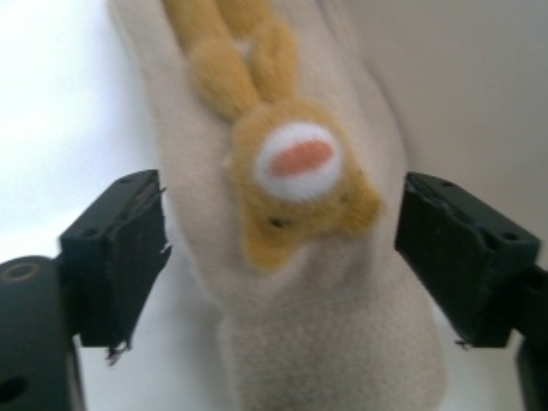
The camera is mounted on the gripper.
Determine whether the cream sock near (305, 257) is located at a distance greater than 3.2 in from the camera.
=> yes
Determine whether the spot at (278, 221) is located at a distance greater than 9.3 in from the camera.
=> no
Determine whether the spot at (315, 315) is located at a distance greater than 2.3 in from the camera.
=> yes
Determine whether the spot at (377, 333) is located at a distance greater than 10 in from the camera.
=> no
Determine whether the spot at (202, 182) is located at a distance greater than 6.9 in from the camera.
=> no
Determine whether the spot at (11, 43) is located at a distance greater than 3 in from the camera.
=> yes
